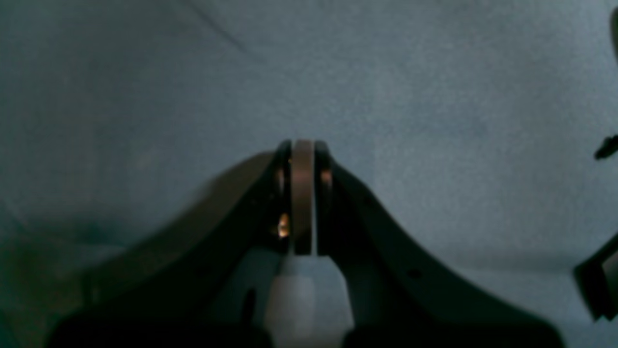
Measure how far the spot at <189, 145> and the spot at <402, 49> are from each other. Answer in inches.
roughly 4.1 in
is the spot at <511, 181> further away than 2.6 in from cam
Yes
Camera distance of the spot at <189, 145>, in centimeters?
11.8 cm from the camera.
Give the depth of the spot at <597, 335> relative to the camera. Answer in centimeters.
Estimated at 13.4 cm.
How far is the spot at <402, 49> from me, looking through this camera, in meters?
It's roughly 0.119 m from the lens.
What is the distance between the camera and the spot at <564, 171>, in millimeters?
I'd estimate 127 mm.
